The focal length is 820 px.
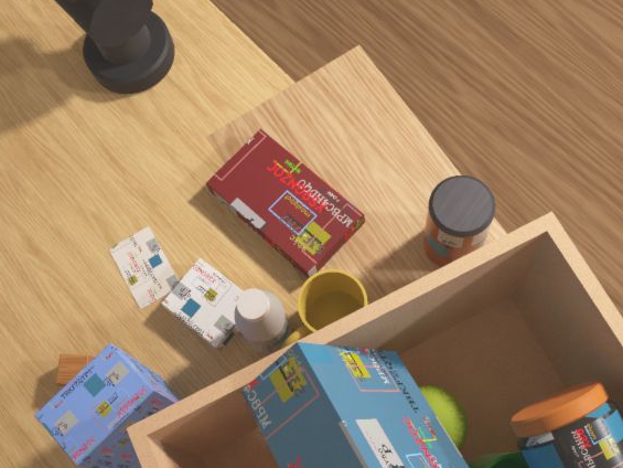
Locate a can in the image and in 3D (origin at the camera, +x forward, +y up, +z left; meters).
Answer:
[458,219], at (0.807, 0.015, -0.145)

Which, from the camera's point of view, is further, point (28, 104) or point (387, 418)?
point (28, 104)

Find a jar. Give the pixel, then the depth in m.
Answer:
(584,451), 0.639 m

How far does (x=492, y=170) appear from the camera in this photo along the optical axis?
1665mm

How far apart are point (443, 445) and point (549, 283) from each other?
177mm

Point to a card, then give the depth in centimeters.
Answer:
[144, 267], 94.8 centimeters

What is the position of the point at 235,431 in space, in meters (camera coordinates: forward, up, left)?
(0.830, -0.200, 0.077)

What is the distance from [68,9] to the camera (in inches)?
35.30

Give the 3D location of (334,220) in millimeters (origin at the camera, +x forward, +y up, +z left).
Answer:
(918, 16, -26)

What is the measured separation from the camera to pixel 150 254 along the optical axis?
952 millimetres

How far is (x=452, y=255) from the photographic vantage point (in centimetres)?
86.3

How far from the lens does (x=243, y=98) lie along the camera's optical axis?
101.2cm

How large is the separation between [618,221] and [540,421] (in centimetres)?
105.6

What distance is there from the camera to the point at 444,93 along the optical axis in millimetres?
1733

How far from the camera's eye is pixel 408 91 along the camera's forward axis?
1.742 m

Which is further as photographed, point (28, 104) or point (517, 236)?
point (28, 104)

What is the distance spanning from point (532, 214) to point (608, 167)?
0.611 feet

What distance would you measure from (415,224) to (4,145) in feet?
1.702

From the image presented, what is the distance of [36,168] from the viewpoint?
3.294 ft

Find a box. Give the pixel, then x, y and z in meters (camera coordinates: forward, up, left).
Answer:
[286,203], at (0.930, 0.035, 0.029)
